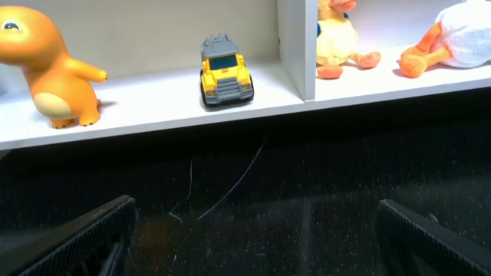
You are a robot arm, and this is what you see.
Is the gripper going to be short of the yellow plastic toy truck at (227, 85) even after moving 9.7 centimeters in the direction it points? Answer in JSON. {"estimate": true}
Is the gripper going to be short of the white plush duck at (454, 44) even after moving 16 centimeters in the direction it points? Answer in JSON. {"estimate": true}
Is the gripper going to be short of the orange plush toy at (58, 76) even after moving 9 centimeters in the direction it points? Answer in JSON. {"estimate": true}
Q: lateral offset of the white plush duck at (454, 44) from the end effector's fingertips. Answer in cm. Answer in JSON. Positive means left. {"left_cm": -23.8}
